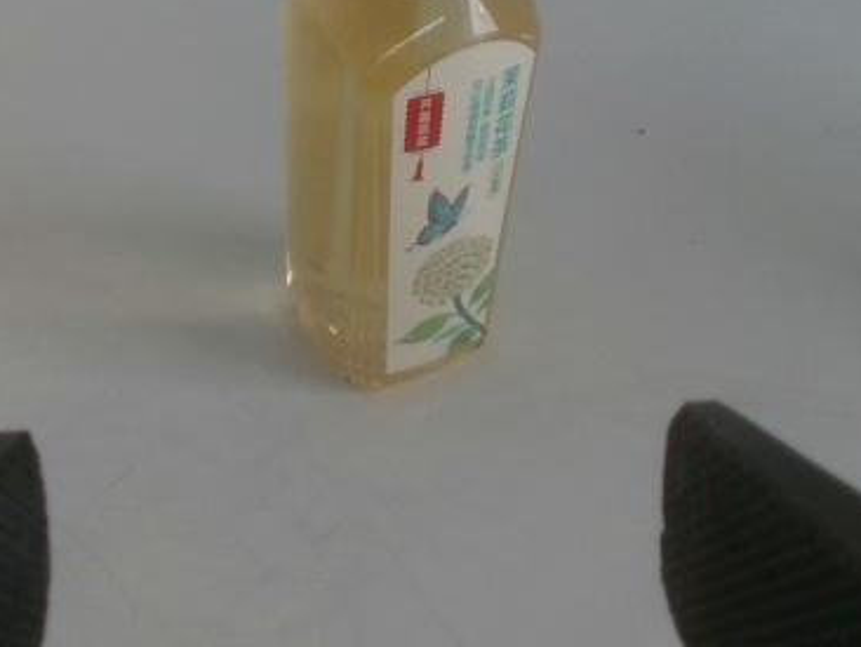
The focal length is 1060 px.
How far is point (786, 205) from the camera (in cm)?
41.5
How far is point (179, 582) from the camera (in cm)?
29.3
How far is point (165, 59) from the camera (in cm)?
48.7
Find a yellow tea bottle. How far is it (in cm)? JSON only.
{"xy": [410, 19], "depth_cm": 24.9}
